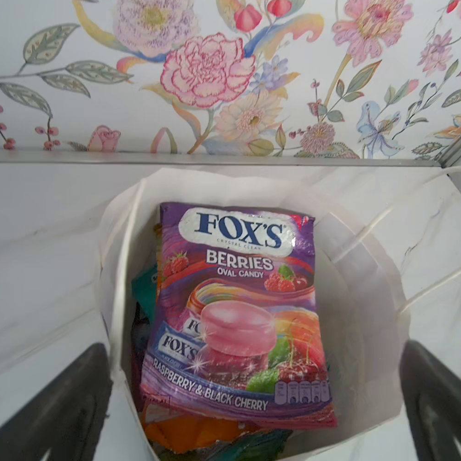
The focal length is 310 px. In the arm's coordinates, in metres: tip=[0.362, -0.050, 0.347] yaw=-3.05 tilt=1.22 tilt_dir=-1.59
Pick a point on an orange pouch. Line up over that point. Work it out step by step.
Orange pouch: pixel (187, 433)
Spot straight below the gripper: (182, 430)
Error right in the image ≈ 0.004 m
Error up in the image ≈ -0.001 m
Image right, in the arm's axes = (cos(yaw), sin(yaw)) = (cos(-3.05), sin(-3.05)) = (-0.996, -0.091)
Image up, in the arm's axes = (-sin(yaw), cos(yaw)) = (0.091, -0.996)
Move = error right * image right + error up * image up = 0.004 * (-0.996, -0.091) + (-0.001) * (0.091, -0.996) = (-0.004, 0.001) m
Target = tip + move = (0.362, -0.050) + (-0.004, 0.001) = (0.358, -0.049) m
Distance to move = sqrt((-0.004)^2 + 0.001^2) = 0.004 m
Lined up before the move (within 0.02 m)? 0.004 < 0.02, so yes
